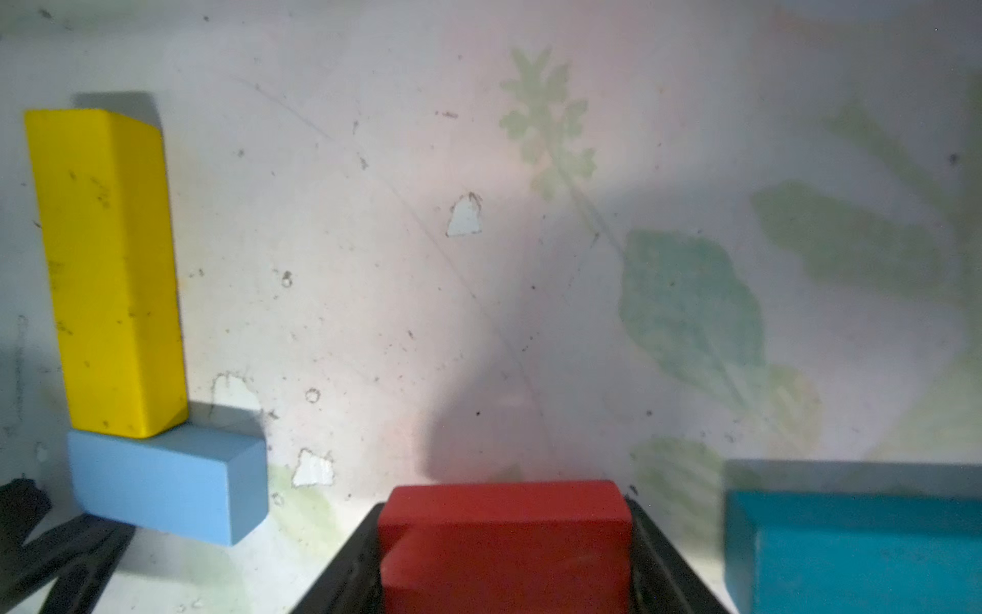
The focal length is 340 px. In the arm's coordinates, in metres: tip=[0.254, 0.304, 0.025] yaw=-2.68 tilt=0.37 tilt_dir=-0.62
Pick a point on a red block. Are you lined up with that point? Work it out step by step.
Red block: at (486, 548)
Going straight down, the gripper lands at: (495, 511)
Offset right in the image ≈ 0.001 m
Offset up in the image ≈ 0.003 m
Image right, in the arm's axes = (cos(yaw), sin(yaw)) = (cos(-2.68), sin(-2.68)) = (-0.895, -0.445)
Image up, in the arm's axes = (-sin(yaw), cos(yaw)) = (0.445, -0.895)
Move = offset right × image right + offset up × image up = 0.001 × (-0.895, -0.445) + 0.003 × (0.445, -0.895) = (0.000, -0.003) m
New position = tip + move = (0.254, 0.304) + (0.000, -0.003) = (0.254, 0.301) m
Distance to move = √(0.000² + (-0.003)²) = 0.003 m
Lined up (within 0.02 m)? 0.003 < 0.02, so yes
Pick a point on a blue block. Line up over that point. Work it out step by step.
Blue block: at (182, 482)
Going straight down, the gripper lands at: (495, 511)
Offset right in the image ≈ -0.097 m
Offset up in the image ≈ 0.001 m
Image right, in the arm's axes = (cos(yaw), sin(yaw)) = (cos(-2.68), sin(-2.68)) = (-0.895, -0.445)
Image up, in the arm's axes = (-sin(yaw), cos(yaw)) = (0.445, -0.895)
Move = offset right × image right + offset up × image up = -0.097 × (-0.895, -0.445) + 0.001 × (0.445, -0.895) = (0.087, 0.042) m
New position = tip + move = (0.254, 0.304) + (0.087, 0.042) = (0.341, 0.346) m
Distance to move = √(0.087² + 0.042²) = 0.097 m
Already lined up (within 0.02 m)? 0.097 ≥ 0.02, so no
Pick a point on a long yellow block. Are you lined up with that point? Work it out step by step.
Long yellow block: at (97, 152)
Going straight down, the gripper lands at: (495, 511)
Offset right in the image ≈ -0.110 m
Offset up in the image ≈ 0.091 m
Image right, in the arm's axes = (cos(yaw), sin(yaw)) = (cos(-2.68), sin(-2.68)) = (-0.895, -0.445)
Image up, in the arm's axes = (-sin(yaw), cos(yaw)) = (0.445, -0.895)
Move = offset right × image right + offset up × image up = -0.110 × (-0.895, -0.445) + 0.091 × (0.445, -0.895) = (0.139, -0.032) m
New position = tip + move = (0.254, 0.304) + (0.139, -0.032) = (0.393, 0.272) m
Distance to move = √(0.139² + (-0.032)²) = 0.143 m
Lined up (within 0.02 m)? 0.143 ≥ 0.02, so no
